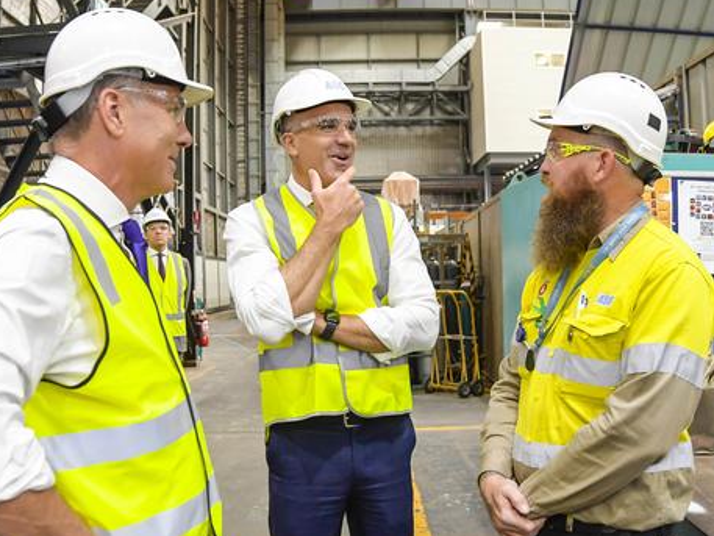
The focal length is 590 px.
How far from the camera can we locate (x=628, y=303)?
1.45 m

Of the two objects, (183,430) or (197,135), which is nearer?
(183,430)

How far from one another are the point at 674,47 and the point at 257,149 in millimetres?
17117

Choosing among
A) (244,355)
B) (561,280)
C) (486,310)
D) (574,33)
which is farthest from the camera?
(244,355)

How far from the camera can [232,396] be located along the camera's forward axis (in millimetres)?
7885

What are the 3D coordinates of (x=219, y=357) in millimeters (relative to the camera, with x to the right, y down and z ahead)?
(-2569, 1677, 11273)

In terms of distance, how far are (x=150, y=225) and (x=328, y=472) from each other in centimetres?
656

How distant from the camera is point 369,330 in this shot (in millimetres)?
1812

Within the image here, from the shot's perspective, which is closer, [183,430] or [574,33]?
[183,430]

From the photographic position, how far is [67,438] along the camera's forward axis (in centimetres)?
110

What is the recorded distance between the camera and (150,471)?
1.19m

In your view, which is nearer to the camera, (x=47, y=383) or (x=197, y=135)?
(x=47, y=383)

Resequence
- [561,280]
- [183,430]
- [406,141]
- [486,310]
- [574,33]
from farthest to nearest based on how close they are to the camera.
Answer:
[406,141]
[486,310]
[574,33]
[561,280]
[183,430]

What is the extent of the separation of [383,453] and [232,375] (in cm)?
786

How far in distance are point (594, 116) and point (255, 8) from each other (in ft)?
70.4

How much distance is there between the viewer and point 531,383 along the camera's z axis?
65.5 inches

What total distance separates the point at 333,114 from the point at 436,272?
6493 millimetres

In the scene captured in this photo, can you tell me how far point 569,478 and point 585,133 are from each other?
3.17 feet

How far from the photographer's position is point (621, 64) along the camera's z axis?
6.54 meters

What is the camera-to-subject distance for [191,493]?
50.2 inches

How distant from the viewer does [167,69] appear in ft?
4.35

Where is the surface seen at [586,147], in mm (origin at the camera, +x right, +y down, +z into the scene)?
(669, -350, 1666)

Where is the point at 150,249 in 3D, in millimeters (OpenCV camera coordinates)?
(-2627, -240, 7735)
